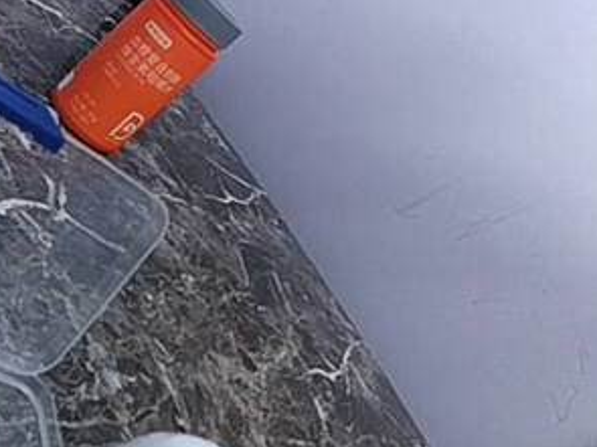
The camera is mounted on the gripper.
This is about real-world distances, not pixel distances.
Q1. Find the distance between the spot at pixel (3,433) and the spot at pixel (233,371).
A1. roughly 19.1 centimeters

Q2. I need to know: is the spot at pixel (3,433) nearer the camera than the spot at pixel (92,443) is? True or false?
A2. true

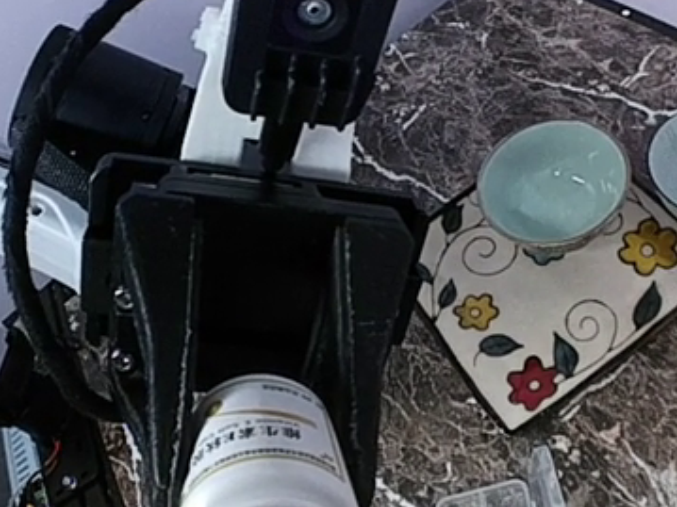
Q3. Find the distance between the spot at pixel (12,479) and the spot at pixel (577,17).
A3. roughly 80.1 centimeters

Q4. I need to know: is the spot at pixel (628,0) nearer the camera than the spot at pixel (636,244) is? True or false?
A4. false

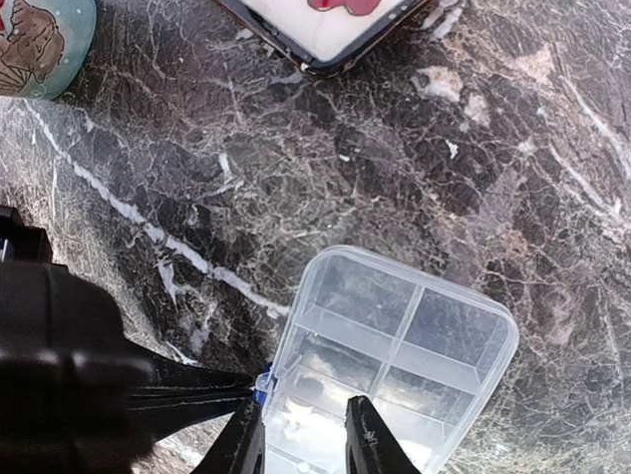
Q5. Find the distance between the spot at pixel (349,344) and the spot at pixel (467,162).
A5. roughly 7.3 centimeters

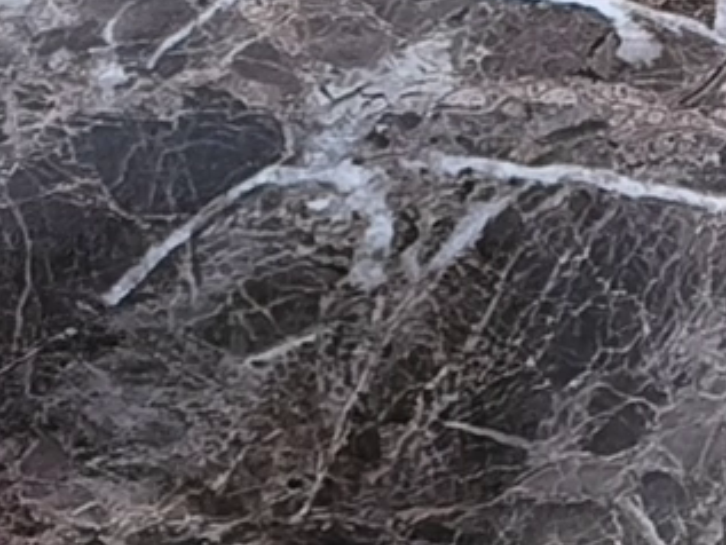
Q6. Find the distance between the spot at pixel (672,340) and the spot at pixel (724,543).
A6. roughly 4.5 centimeters

